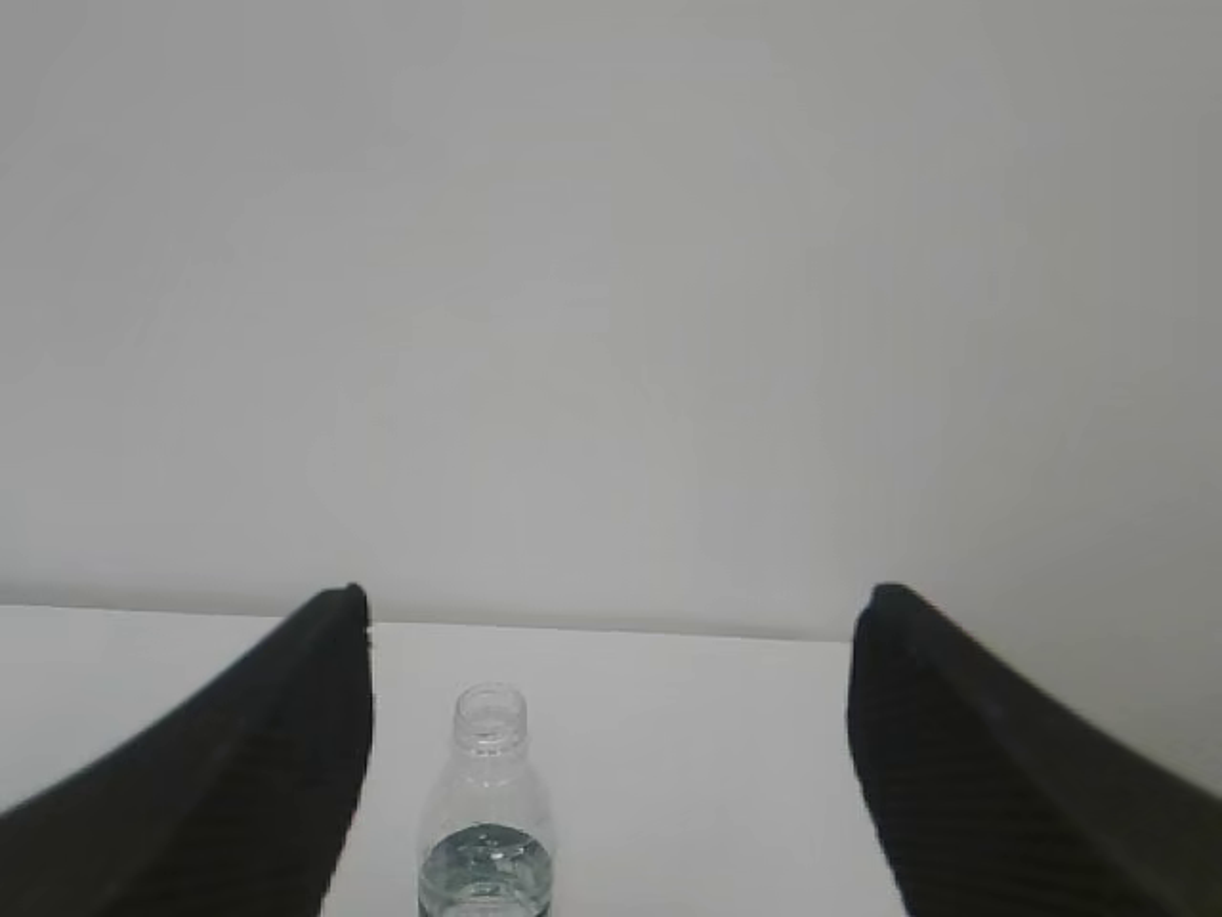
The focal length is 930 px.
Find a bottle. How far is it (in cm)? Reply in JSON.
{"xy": [491, 803], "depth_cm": 38.8}
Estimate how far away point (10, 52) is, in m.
0.55
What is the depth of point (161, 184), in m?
0.59
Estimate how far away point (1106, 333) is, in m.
0.62
